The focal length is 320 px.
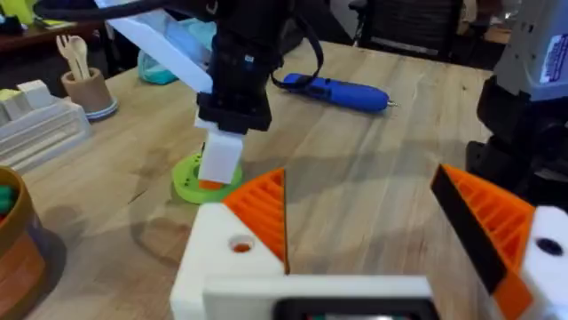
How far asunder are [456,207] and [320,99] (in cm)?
50.0

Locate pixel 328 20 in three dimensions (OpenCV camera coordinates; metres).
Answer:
(0.281, -0.850, 1.921)

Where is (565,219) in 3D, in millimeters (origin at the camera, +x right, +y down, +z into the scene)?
(112, 22, 128)

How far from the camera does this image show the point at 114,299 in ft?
0.978

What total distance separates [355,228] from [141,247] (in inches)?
9.36

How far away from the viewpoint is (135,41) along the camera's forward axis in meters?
0.249

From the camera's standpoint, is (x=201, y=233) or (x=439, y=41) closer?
(x=201, y=233)

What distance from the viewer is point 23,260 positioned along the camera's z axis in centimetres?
26.2

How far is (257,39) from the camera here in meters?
0.258

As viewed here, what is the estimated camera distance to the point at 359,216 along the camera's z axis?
0.392 meters

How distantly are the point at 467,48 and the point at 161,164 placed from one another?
5.386ft

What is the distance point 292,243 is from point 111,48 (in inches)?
100.34

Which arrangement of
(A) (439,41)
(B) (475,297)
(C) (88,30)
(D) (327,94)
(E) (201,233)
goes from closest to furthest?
(E) (201,233) → (B) (475,297) → (D) (327,94) → (C) (88,30) → (A) (439,41)

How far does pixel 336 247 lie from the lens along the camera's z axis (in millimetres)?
354

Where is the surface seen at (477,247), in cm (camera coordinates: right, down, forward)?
(8.2, 3.5, 13.6)

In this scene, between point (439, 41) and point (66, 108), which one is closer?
point (66, 108)

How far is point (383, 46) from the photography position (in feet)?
5.612

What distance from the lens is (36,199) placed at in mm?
394

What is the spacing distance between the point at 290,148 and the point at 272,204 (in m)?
0.325

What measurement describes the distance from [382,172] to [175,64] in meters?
0.317

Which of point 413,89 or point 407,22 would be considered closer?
point 413,89

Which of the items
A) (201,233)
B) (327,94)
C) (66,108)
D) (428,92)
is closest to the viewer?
(201,233)

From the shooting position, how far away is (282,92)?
25.94 inches
